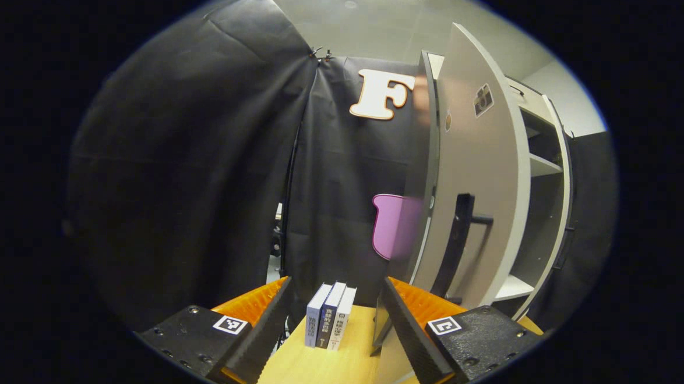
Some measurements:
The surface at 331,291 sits 49 cm from the camera.
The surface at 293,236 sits 69 cm from the camera.
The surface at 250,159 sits 52 cm from the camera.
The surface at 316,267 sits 72 cm from the camera.
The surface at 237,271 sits 51 cm from the camera.
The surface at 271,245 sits 63 cm from the camera.
